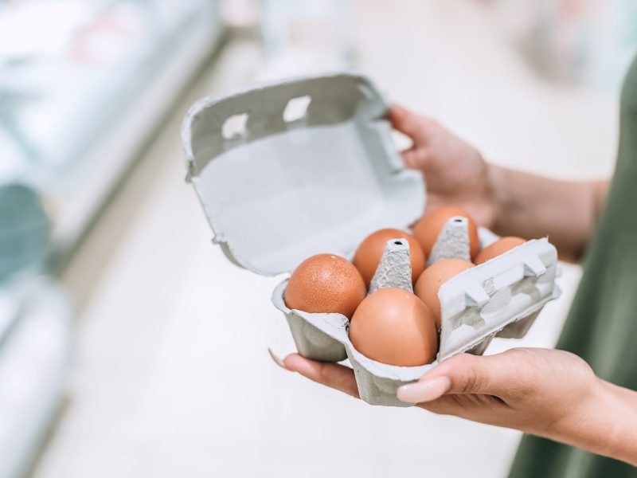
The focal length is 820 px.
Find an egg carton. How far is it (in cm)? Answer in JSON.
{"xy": [334, 203], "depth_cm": 49.3}
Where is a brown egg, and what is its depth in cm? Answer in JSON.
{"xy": [394, 329], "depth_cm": 38.5}
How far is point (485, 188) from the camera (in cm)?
53.2
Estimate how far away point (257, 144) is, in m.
0.474
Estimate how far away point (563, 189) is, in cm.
52.8
